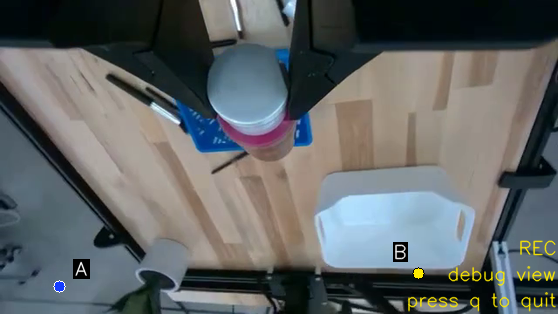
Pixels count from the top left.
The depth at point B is 571 millimeters.
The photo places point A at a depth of 3247 millimeters.
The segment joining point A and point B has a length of 4088 millimeters.
